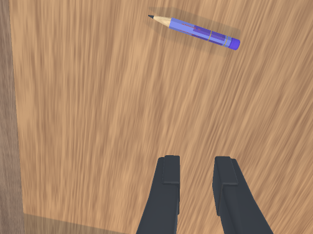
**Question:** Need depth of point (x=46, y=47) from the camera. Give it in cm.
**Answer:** About 29.5 centimetres.

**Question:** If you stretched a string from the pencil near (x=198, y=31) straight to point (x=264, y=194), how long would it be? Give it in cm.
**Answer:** About 24.6 centimetres.

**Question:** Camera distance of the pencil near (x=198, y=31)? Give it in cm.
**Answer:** About 26.1 centimetres.

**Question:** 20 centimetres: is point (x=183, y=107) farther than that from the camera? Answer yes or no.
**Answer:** Yes.

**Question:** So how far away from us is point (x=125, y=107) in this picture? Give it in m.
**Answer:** About 0.319 metres.

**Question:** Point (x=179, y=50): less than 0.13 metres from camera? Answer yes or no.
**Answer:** No.

